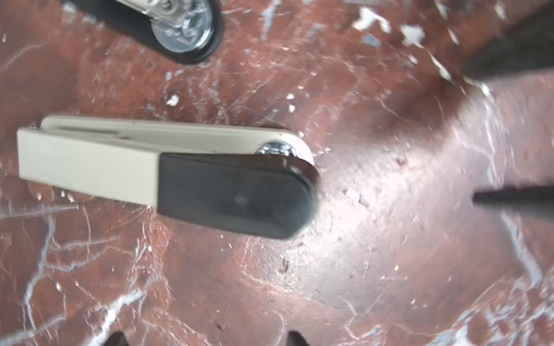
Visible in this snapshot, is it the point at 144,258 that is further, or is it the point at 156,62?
the point at 144,258

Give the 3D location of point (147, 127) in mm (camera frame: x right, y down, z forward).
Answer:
(-70, -23, 167)

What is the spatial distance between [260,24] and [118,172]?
0.102 metres

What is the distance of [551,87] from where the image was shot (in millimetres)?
199

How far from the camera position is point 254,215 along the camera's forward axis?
127mm

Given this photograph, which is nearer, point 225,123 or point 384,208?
point 225,123

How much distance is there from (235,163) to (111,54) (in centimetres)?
10.3

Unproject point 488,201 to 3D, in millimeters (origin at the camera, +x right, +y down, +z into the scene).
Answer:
(74, 9, 141)

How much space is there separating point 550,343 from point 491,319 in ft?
0.123

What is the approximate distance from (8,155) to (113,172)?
0.322ft

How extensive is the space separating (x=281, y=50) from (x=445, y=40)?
8.1 centimetres

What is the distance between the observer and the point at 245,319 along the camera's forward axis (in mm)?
213

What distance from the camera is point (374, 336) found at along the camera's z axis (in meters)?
0.225

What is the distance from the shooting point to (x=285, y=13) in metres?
0.173

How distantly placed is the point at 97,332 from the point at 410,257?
0.664ft

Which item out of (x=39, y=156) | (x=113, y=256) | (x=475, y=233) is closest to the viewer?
(x=39, y=156)

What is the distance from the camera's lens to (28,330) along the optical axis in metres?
0.198

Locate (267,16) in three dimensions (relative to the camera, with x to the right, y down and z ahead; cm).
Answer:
(-0.6, -7.6, 17.2)

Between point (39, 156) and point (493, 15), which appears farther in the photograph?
point (493, 15)

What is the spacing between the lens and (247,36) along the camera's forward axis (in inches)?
6.83

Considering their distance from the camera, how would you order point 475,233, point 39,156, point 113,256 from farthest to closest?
point 475,233
point 113,256
point 39,156

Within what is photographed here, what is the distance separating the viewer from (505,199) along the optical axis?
134 mm

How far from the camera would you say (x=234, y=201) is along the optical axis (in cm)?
12.6
